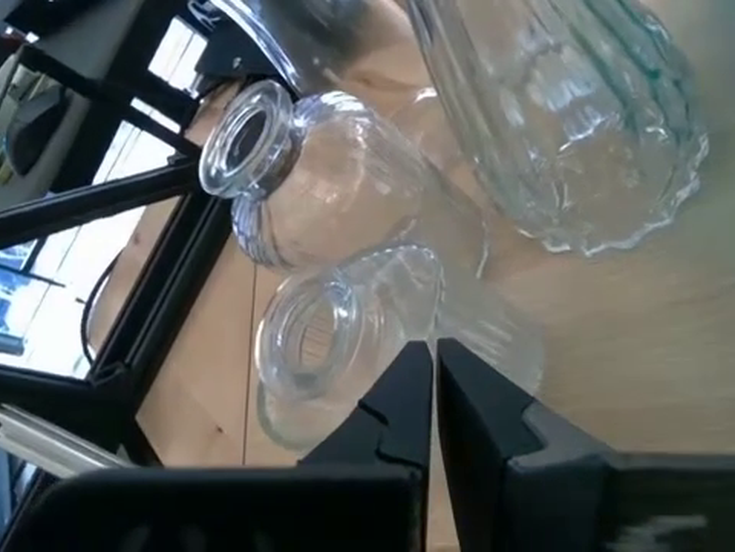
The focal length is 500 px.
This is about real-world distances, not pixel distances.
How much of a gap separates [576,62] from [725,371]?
3.61 inches

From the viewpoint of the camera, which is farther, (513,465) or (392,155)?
(392,155)

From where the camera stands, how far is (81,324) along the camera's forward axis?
51.8 cm

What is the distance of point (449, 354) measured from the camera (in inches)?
3.72

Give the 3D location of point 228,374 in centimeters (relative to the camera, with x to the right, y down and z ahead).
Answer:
(-9.3, 6.7, 34.0)

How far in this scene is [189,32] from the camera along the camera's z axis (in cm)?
71.8

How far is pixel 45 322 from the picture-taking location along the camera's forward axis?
2.80 meters

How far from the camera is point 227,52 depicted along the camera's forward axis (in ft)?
1.63

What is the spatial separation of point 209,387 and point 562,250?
0.878ft

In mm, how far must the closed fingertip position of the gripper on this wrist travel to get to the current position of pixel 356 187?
56

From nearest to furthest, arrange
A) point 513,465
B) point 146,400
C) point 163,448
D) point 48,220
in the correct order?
point 513,465 < point 48,220 < point 163,448 < point 146,400

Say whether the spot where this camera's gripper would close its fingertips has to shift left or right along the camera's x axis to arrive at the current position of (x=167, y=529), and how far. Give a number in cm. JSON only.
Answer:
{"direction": "left", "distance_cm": 2.9}

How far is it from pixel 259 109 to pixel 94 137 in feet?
2.03

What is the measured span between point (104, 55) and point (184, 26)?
0.12 metres

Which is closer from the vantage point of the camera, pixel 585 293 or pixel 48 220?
pixel 585 293

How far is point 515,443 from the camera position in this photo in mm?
62

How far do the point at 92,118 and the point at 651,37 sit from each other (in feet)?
2.24

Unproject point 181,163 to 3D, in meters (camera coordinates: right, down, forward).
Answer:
(-0.137, -0.083, 0.372)

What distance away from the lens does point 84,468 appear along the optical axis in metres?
0.33

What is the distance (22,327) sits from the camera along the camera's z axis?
2.93 metres

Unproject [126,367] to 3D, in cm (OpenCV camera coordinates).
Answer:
(-19.0, 7.2, 39.8)

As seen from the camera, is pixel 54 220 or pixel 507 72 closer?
pixel 507 72

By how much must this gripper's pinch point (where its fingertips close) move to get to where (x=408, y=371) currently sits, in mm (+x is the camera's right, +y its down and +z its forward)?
(-7, -2, -22)

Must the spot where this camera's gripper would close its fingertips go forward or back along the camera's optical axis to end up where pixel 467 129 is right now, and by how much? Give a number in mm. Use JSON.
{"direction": "forward", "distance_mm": 24}

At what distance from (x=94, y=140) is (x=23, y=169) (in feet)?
0.31

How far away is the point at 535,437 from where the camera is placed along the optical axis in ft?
0.21

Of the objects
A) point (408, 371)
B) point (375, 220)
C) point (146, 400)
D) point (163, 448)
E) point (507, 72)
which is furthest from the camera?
point (146, 400)
